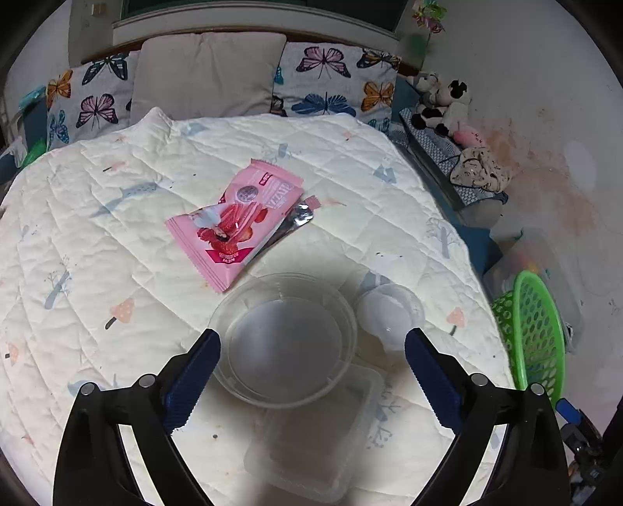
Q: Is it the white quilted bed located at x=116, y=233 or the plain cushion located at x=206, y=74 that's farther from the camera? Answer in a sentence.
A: That would be the plain cushion.
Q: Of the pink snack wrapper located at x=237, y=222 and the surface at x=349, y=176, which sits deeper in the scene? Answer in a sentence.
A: The surface at x=349, y=176 is deeper.
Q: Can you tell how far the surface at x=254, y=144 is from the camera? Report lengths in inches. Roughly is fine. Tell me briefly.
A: 11 inches or so.
